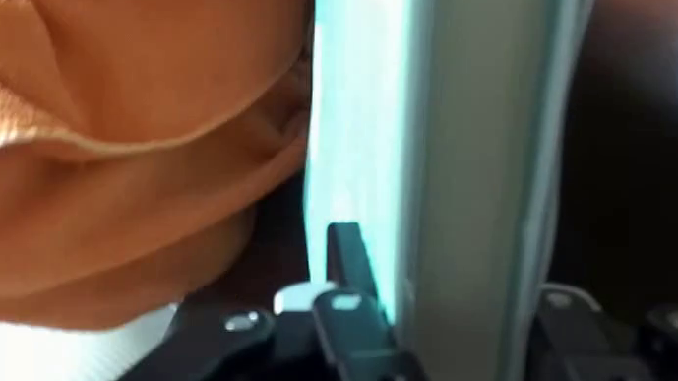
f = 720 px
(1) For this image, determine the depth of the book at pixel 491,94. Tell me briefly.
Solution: The book at pixel 491,94 sits 0.134 m from the camera.
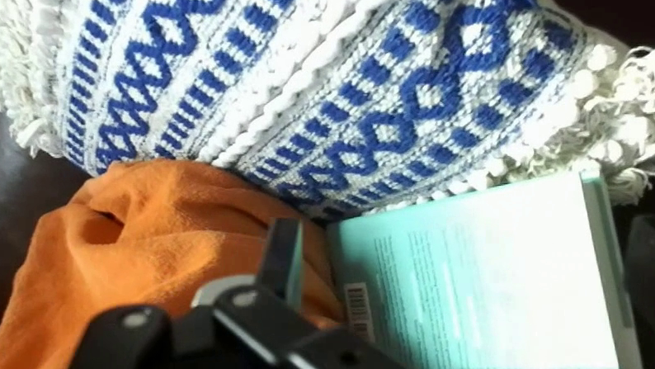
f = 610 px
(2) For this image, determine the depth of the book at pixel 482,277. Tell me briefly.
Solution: The book at pixel 482,277 sits 0.400 m from the camera.
